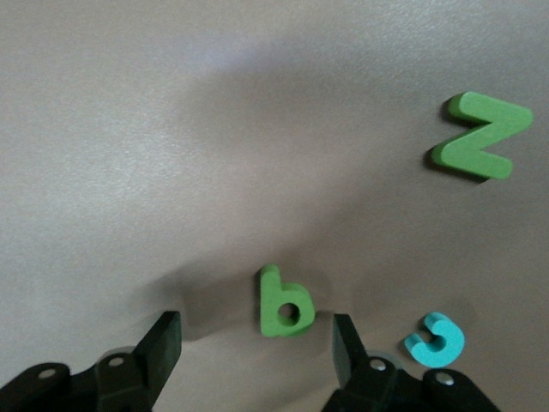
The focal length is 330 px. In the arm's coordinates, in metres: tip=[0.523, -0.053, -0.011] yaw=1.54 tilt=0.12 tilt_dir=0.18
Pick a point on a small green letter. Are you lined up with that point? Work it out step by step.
Small green letter: pixel (277, 293)
Where the gripper would land: (256, 335)
Offset right in the image ≈ 0.011 m
Offset up in the image ≈ 0.027 m
Image right, in the arm's axes = (cos(yaw), sin(yaw)) = (cos(1.54), sin(1.54)) = (0.031, 1.000)
Image up, in the arm's axes = (-sin(yaw), cos(yaw)) = (-1.000, 0.031)
Move = offset right × image right + offset up × image up = 0.011 × (0.031, 1.000) + 0.027 × (-1.000, 0.031) = (-0.027, 0.012) m
Goal = tip + move = (0.523, -0.053) + (-0.027, 0.012) = (0.496, -0.041) m
Distance to move = √((-0.027)² + 0.012²) = 0.030 m
Lined up (within 0.02 m)? 0.030 ≥ 0.02, so no
